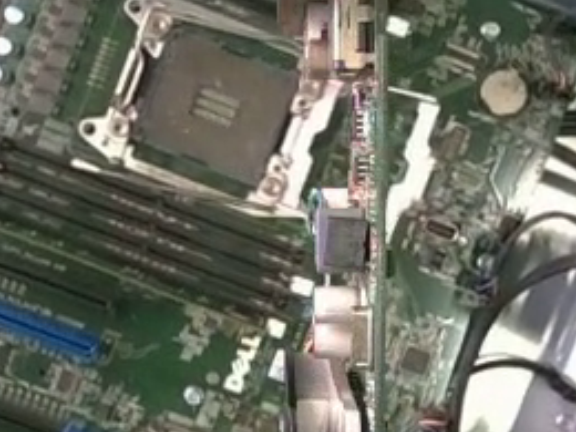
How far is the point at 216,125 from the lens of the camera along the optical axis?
1.232ft

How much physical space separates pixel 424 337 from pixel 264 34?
0.489ft

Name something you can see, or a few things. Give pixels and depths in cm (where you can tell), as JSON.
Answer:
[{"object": "gpu", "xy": [333, 348]}, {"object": "motherboard", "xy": [32, 240], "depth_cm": 35.5}]

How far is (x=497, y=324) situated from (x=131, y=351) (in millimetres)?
163

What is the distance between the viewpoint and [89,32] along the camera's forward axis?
0.374 m

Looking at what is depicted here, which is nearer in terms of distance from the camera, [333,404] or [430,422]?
[333,404]

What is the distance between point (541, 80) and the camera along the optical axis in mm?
380

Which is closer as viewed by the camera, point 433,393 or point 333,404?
point 333,404

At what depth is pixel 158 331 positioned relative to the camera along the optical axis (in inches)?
14.97

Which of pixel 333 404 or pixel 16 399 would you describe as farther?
pixel 16 399

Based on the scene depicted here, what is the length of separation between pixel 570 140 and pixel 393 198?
11.2 cm

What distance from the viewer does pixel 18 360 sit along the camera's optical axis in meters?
0.379

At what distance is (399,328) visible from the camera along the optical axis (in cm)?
38.4

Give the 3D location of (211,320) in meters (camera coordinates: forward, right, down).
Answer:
(0.381, -0.033, 0.045)

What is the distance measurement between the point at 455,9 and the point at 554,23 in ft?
0.142

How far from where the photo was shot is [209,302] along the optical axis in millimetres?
373

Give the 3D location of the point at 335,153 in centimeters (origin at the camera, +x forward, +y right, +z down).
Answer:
(37.9, 2.1, -2.7)

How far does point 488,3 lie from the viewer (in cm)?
37.8
